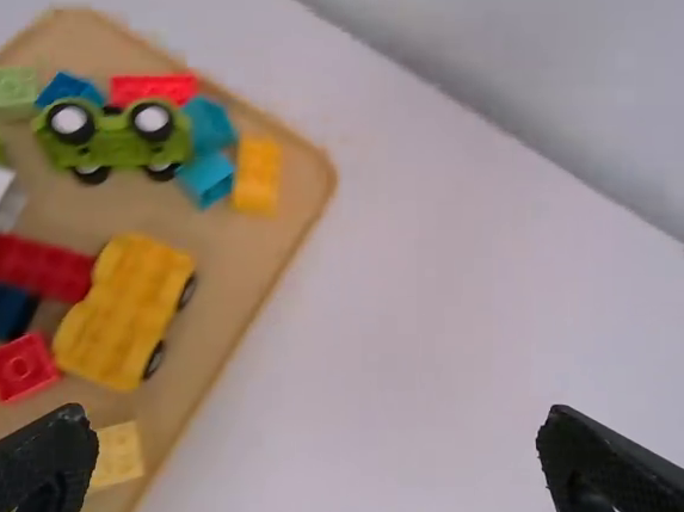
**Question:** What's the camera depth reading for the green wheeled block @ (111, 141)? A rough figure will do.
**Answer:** Approx. 30 cm.

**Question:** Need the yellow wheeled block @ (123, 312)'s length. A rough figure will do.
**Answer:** Approx. 10 cm.

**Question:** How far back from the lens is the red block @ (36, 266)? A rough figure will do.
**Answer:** Approx. 29 cm.

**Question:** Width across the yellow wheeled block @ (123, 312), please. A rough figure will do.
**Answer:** Approx. 5 cm.

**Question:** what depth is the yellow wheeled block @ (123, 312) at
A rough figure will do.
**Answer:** Approx. 29 cm.

